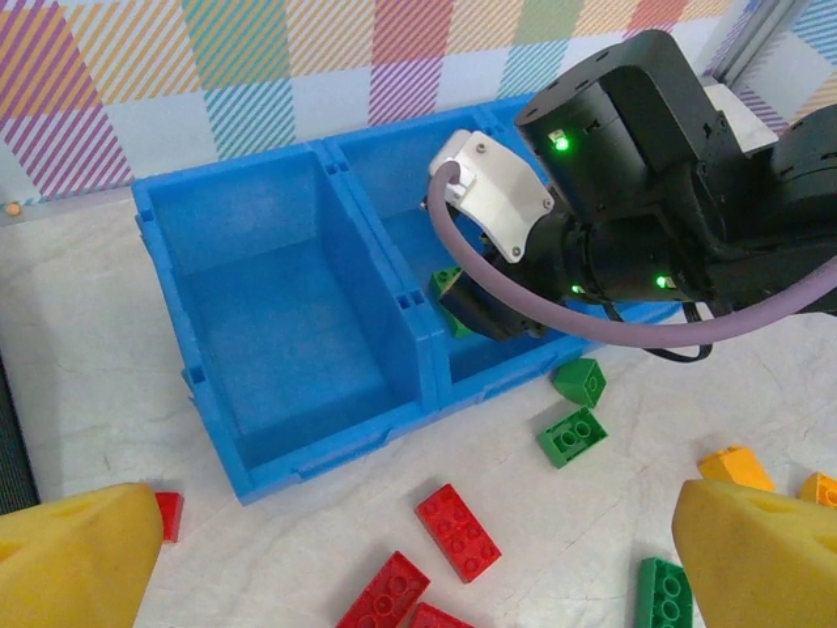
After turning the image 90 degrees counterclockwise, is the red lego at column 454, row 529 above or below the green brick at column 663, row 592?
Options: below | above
below
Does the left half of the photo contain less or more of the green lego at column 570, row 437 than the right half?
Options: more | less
less
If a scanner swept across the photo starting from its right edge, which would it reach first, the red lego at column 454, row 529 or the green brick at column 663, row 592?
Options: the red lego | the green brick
the green brick
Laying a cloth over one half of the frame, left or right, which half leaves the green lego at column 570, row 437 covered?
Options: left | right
right
